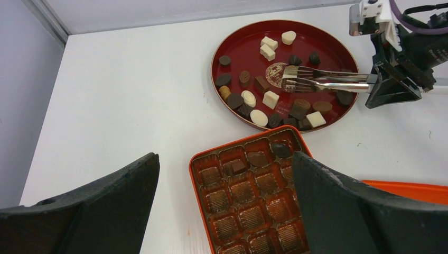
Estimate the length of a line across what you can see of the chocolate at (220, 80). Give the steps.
Actual size ≈ 3.5 cm
Edge pixels: (215, 83), (231, 77)
Size in the image = √((231 − 215)² + (83 − 77)²) = 17 px
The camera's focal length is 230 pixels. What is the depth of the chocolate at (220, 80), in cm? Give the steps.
Distance = focal length × actual size / size in the image = 230 × 3.5 / 17 = 47.4 cm
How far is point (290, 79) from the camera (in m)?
0.45
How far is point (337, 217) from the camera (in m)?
0.09
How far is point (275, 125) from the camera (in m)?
0.41
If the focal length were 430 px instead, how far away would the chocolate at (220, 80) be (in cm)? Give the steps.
Distance = focal length × actual size / size in the image = 430 × 3.5 / 17 = 88.5 cm
